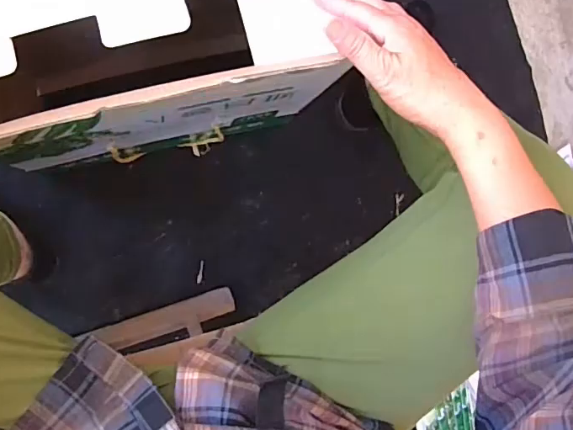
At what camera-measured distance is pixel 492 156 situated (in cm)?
31.6

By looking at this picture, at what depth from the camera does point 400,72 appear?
32.6 cm

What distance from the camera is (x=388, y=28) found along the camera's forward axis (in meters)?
0.332

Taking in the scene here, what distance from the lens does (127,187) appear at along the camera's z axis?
0.679m

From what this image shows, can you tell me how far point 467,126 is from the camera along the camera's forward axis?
320 mm

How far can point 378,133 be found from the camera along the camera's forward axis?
737 mm

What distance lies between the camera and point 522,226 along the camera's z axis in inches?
12.34

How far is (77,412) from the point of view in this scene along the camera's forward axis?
1.178 feet

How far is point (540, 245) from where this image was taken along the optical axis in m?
0.308
